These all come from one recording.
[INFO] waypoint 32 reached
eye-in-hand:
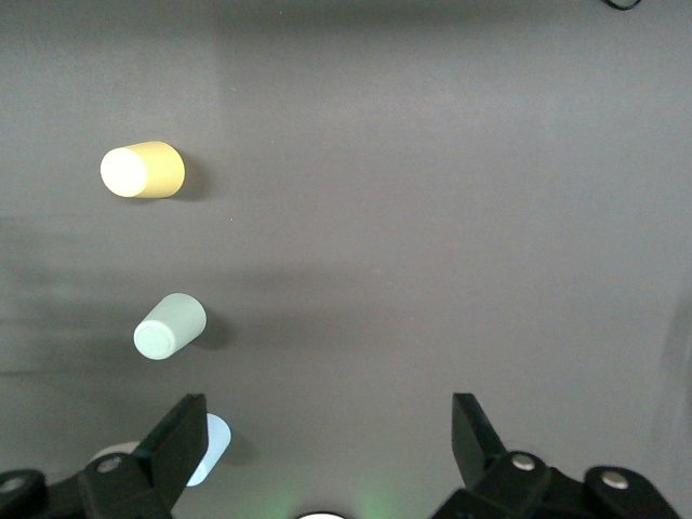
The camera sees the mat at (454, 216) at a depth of 56.9 cm.
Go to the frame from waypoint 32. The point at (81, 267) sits 61.1 cm from the camera.
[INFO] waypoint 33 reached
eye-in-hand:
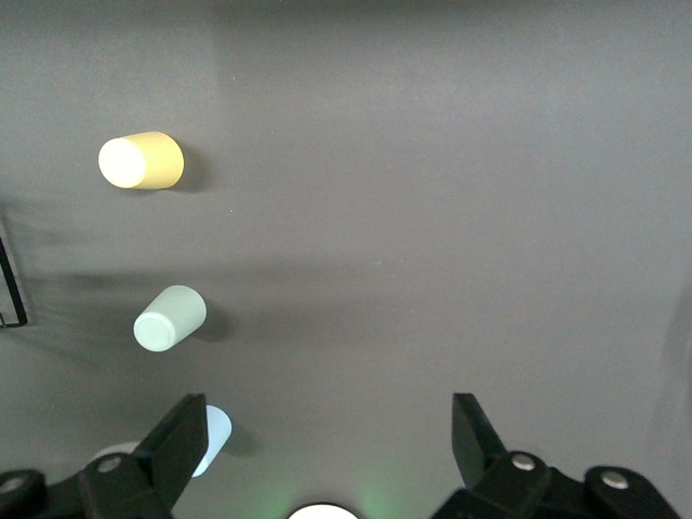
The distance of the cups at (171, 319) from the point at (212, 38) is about 36.0 cm.
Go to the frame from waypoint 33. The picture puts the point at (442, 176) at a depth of 55.3 cm.
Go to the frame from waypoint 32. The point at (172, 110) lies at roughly 54.7 cm from the camera.
